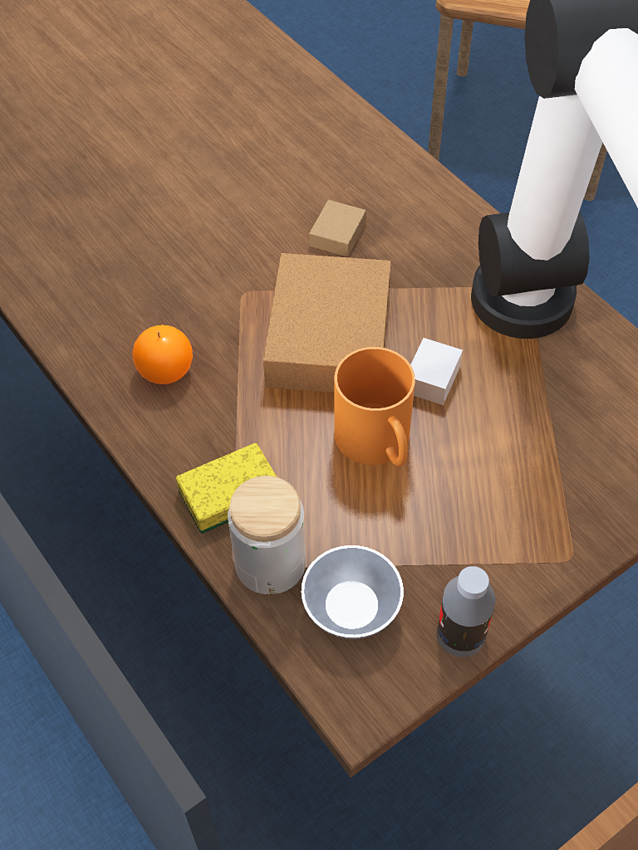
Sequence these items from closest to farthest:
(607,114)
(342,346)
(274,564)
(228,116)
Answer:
1. (607,114)
2. (274,564)
3. (342,346)
4. (228,116)

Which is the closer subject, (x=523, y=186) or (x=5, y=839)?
(x=523, y=186)

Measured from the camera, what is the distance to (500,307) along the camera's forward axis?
4.655 ft

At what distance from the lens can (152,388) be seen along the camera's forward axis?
4.570ft

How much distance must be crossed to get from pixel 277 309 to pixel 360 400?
158 millimetres

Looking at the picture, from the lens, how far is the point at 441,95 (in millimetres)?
2505

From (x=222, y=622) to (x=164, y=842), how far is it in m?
0.609

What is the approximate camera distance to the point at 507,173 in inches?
105.76

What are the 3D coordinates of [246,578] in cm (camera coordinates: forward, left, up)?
(120.7, 7.9, -16.8)

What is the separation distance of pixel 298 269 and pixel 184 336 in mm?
180

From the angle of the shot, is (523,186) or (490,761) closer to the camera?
(523,186)

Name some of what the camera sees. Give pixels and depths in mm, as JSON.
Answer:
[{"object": "jar", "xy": [267, 534], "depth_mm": 1120}, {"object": "bottle", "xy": [466, 613], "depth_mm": 1106}]

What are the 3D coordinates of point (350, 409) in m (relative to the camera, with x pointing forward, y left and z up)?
(1.247, -0.036, 0.017)

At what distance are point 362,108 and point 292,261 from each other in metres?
0.392

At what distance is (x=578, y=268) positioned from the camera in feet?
4.461

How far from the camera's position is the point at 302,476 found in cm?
131.5

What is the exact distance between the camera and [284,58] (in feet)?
5.820

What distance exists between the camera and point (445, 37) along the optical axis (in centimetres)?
238.0
